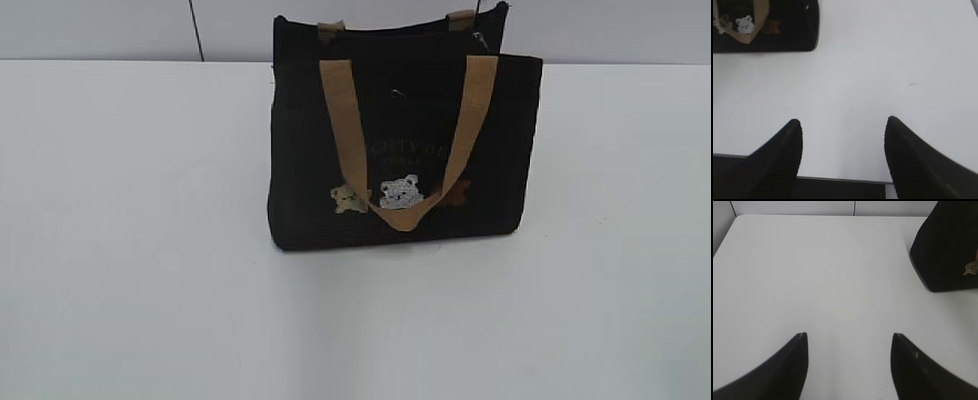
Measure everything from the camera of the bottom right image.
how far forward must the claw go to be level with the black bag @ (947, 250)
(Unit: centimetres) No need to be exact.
about 26 centimetres

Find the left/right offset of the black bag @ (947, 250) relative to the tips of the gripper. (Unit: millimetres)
right by 174 millimetres

